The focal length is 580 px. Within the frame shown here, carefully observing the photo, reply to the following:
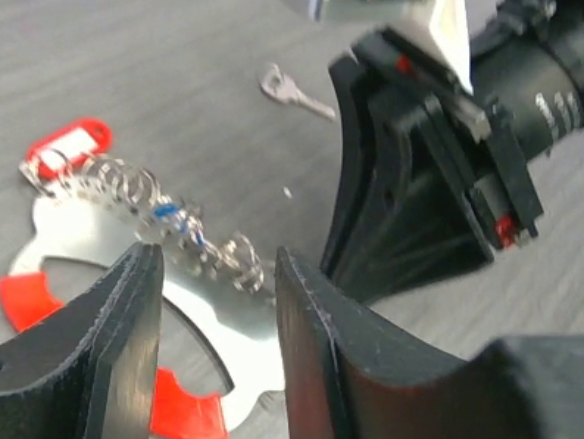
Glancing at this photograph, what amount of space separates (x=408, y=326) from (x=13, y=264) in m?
0.199

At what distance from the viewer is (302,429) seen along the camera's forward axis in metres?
0.104

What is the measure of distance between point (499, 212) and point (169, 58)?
218 mm

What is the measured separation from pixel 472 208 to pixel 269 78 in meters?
0.182

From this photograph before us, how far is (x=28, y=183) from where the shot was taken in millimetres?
273

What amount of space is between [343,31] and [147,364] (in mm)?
361

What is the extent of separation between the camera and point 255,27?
15.66 inches

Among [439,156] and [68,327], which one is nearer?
[68,327]

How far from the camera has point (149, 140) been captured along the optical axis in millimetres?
314

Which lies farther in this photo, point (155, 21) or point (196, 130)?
point (155, 21)

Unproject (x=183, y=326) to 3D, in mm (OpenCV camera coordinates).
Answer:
(-51, 49, 266)

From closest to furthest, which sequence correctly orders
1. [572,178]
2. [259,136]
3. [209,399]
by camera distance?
[209,399] → [259,136] → [572,178]

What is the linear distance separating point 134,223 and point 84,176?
37mm

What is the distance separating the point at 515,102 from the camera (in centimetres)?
22.4

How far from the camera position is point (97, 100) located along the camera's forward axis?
12.39 inches

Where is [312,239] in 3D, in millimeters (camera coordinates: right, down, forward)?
(11, 11, 319)

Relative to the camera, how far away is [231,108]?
1.146 feet

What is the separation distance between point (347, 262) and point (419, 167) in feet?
0.195

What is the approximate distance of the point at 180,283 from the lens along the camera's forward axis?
0.276 m

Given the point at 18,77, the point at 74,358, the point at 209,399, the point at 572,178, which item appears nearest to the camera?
the point at 74,358

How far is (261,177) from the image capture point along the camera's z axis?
32.9 centimetres

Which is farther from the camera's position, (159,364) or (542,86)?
(159,364)

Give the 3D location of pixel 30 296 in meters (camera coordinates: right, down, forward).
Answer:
(-0.114, 0.034, 0.242)
